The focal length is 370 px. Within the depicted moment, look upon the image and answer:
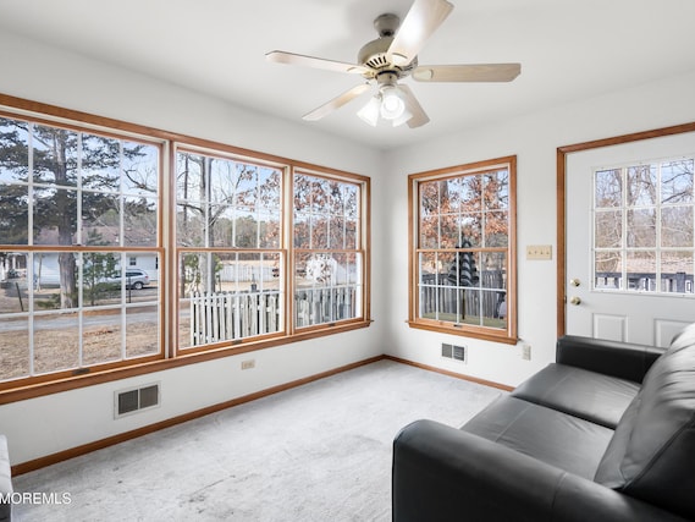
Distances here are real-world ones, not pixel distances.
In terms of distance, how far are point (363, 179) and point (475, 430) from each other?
314 cm

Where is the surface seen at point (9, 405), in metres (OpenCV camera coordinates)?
(-1.97, 0.84, 2.09)

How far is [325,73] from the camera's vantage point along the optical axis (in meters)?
2.61

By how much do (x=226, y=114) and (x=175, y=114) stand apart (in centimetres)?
44

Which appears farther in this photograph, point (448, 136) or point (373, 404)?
point (448, 136)

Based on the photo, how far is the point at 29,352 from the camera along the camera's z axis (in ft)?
7.40

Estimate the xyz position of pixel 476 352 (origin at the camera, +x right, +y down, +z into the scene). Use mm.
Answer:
(1316, 933, 3754)

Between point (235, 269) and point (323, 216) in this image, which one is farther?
point (323, 216)

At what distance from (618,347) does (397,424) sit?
1605 millimetres

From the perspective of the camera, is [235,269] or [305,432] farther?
[235,269]

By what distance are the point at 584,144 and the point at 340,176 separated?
2286mm

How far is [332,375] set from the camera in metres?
3.90

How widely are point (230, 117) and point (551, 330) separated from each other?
133 inches

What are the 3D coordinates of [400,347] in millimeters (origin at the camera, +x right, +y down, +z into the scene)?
(631, 1047, 4431)

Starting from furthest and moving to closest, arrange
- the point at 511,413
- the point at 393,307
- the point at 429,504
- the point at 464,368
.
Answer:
the point at 393,307
the point at 464,368
the point at 511,413
the point at 429,504

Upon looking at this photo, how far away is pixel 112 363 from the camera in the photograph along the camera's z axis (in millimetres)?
2536

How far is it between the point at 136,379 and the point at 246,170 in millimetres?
1930

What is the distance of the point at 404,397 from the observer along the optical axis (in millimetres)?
3329

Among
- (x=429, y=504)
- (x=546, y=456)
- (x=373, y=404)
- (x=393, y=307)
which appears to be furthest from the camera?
(x=393, y=307)

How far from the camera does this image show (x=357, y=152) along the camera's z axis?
425 centimetres

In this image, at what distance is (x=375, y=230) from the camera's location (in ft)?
14.8

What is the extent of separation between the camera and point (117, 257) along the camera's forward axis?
2586mm

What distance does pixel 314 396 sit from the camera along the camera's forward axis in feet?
10.9
